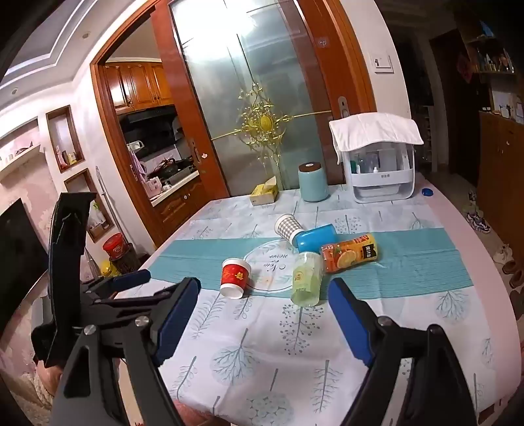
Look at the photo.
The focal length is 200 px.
- Estimate the camera-relative 3D coordinates of the teal canister. Units: centimeters. Axes: x right, y down, z forward.
= (17.9, -17.8, 69.8)
